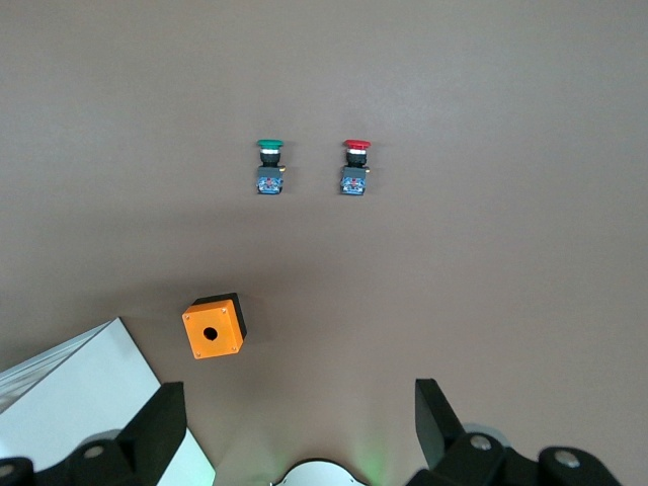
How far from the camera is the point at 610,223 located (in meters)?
0.60

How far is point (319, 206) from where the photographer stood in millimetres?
610

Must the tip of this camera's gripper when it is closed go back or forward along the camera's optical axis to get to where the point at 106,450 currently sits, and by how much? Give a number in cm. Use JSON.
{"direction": "back", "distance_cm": 6.0}

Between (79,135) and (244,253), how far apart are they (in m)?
0.31

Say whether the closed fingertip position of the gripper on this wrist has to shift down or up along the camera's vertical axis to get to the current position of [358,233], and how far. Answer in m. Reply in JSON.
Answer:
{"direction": "up", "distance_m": 0.077}

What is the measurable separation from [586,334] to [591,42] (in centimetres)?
45.0

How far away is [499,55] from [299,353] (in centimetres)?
55.5

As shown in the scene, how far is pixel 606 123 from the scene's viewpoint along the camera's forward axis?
56.4cm

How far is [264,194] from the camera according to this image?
603 mm

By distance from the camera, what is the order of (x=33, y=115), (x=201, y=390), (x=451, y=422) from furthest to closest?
1. (x=201, y=390)
2. (x=33, y=115)
3. (x=451, y=422)

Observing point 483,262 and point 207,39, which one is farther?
point 483,262

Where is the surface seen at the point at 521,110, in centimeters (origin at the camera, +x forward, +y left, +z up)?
(56.4, -28.4, 19.4)

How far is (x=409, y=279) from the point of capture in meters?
0.64

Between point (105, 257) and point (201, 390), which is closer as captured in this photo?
point (105, 257)

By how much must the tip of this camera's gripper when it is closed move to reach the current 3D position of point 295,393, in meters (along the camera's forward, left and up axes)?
(0.530, 0.045, -0.205)

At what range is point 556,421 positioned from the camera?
0.69m

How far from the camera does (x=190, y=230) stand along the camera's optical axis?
626 millimetres

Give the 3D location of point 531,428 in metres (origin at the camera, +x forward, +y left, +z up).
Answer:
(0.697, -0.368, -0.331)

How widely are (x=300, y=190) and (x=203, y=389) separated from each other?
0.40 meters

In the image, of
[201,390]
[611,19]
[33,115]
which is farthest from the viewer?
[201,390]

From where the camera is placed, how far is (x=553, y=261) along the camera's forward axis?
24.36 inches

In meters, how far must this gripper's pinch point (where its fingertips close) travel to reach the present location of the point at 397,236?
0.47

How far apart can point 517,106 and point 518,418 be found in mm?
531

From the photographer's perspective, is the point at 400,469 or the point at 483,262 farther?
the point at 400,469

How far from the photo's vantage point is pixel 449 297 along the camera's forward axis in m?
0.64

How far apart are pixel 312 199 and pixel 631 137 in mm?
478

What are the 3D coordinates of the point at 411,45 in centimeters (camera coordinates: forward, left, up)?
(54.8, -12.0, 28.1)
